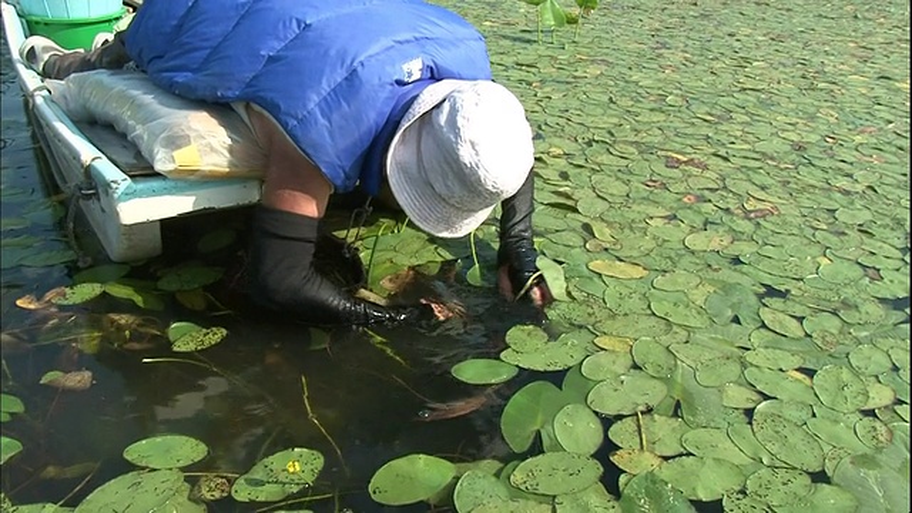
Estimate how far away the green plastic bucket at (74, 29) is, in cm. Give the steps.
Edges: (24, 20), (126, 10)
Physical size ≈ 39.1 cm
Size in the image = sqrt((126 - 24)^2 + (20 - 10)^2) = 102 px
Focal length ≈ 820 px
Depth = focal length * physical size / size in the image = 820 * 39.1 / 102 = 314.3 cm
